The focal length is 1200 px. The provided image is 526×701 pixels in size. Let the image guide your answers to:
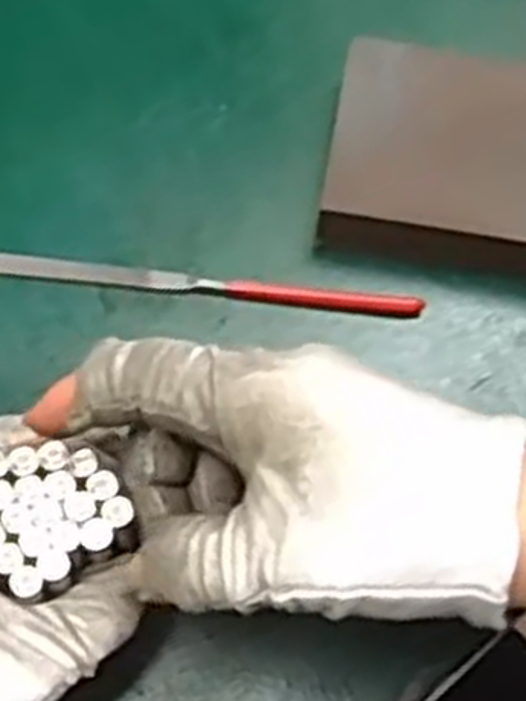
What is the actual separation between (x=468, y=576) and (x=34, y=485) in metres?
0.115

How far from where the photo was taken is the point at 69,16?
44.2cm

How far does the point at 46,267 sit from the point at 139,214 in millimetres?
38

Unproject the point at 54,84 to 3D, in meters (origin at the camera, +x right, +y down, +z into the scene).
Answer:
(-0.076, -0.096, 0.431)

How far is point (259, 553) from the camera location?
28.4cm

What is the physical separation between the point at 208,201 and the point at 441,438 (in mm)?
162

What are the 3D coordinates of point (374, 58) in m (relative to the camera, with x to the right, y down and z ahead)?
(0.037, -0.098, 0.403)

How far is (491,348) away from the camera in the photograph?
393 mm

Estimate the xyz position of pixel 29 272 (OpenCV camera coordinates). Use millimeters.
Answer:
(-78, -26, 396)

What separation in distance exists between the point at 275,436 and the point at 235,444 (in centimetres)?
1.1

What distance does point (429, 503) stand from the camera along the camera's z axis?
275mm

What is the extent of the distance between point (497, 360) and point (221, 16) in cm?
16.5

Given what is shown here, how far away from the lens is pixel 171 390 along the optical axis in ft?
0.963

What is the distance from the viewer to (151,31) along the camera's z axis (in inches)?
17.33

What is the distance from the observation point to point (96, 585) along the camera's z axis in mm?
316

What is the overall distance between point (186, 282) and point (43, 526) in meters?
0.114

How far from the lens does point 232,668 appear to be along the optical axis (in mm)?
353

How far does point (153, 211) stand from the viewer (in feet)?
1.347
